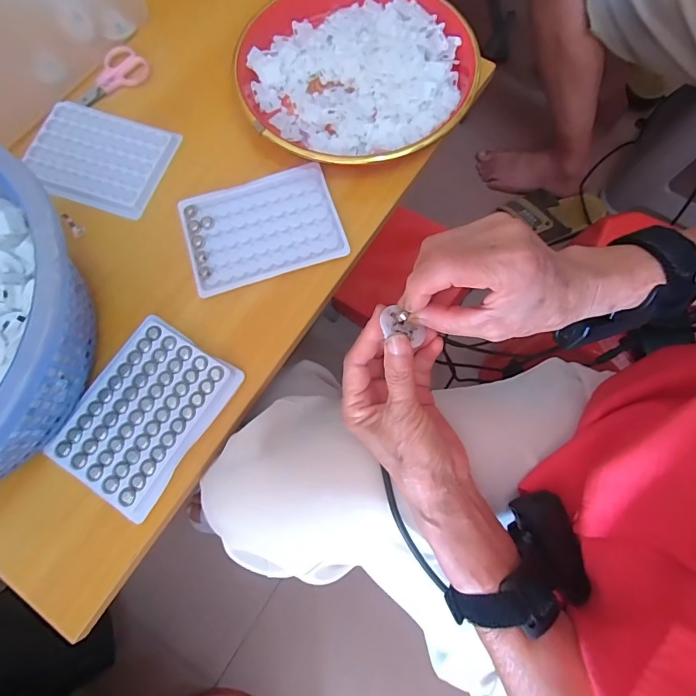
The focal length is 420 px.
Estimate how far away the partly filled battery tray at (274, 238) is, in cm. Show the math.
Edges: (188, 252), (336, 208)
True size ≈ 13.2 cm
Size in the image = √((336 - 188)² + (252 - 208)²) = 154 px
Distance = focal length · true size / size in the image = 420 · 13.2 / 154 = 36.0 cm
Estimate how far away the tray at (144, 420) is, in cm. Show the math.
Edges: (195, 345), (91, 490)
True size ≈ 13.5 cm
Size in the image = √((195 - 91)² + (490 - 345)²) = 178 px
Distance = focal length · true size / size in the image = 420 · 13.5 / 178 = 31.9 cm
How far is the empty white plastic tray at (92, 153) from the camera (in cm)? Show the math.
Edges: (33, 139), (161, 179)
True size ≈ 12.2 cm
Size in the image = √((161 - 33)² + (179 - 139)²) = 134 px
Distance = focal length · true size / size in the image = 420 · 12.2 / 134 = 38.2 cm
